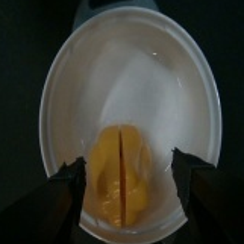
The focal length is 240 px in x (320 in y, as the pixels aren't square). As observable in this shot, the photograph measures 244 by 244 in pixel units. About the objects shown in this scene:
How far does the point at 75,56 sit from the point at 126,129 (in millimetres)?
57

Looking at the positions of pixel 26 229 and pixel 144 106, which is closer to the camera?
pixel 26 229

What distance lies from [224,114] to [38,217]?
0.174m

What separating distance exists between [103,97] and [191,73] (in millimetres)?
78

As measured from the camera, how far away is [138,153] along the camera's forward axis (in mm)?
181

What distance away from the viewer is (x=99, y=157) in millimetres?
180

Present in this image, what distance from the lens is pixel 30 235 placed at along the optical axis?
0.240ft

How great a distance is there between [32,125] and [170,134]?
4.99 inches

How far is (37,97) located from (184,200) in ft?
0.497

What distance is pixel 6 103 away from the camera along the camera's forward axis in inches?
8.71

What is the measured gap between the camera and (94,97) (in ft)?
0.694

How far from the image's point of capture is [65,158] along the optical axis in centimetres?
18.7

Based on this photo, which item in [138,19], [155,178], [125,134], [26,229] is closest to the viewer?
[26,229]

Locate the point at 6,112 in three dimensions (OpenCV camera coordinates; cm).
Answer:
(-10.8, -0.6, 22.2)

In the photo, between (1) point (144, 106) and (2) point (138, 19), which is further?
(1) point (144, 106)

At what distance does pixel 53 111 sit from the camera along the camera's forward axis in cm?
17.2

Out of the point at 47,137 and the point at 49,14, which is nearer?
the point at 47,137

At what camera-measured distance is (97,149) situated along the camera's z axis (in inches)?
7.31

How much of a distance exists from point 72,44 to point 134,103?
0.072 meters

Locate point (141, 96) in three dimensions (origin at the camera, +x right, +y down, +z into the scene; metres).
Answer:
(0.017, -0.017, 0.210)

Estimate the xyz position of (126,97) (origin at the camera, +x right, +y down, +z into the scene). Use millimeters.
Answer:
(4, -16, 211)

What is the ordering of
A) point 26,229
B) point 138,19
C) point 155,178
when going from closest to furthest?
point 26,229, point 138,19, point 155,178

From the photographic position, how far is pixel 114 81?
0.210m
